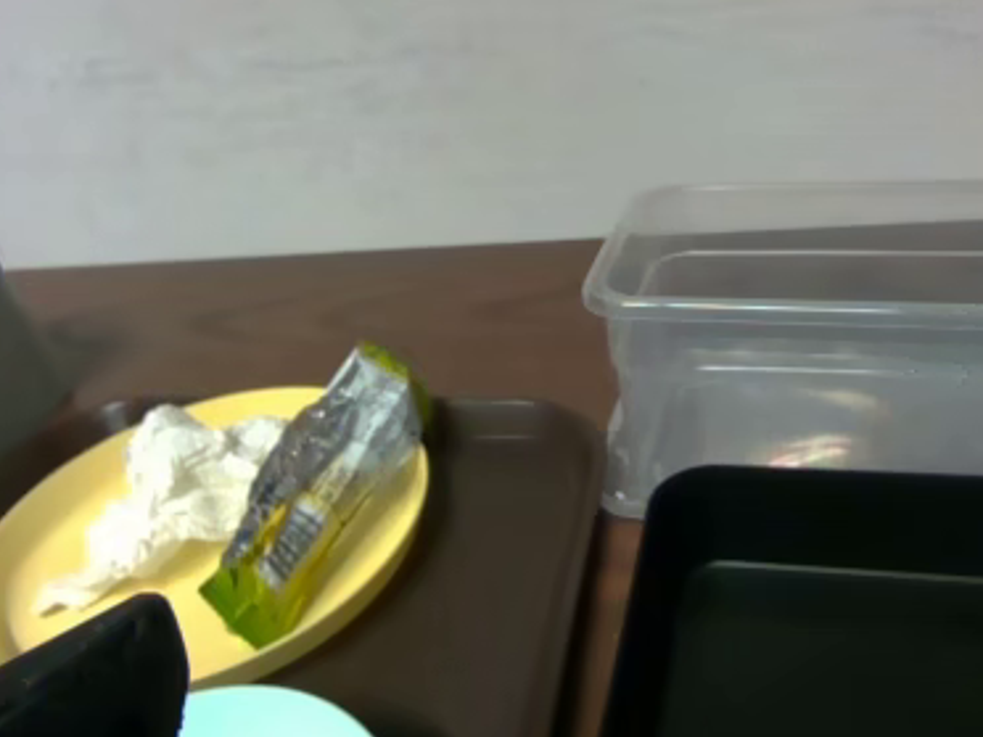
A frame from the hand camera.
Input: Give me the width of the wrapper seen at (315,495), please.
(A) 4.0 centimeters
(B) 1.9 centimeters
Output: A
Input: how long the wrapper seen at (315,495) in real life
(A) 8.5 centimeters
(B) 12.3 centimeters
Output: B
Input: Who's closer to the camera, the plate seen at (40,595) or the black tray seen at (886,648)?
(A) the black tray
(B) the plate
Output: A
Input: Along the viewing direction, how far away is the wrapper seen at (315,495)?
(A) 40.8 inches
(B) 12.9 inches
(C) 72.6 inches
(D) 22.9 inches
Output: B
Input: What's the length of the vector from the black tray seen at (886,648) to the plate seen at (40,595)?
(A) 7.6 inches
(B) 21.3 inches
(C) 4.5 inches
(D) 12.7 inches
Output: D
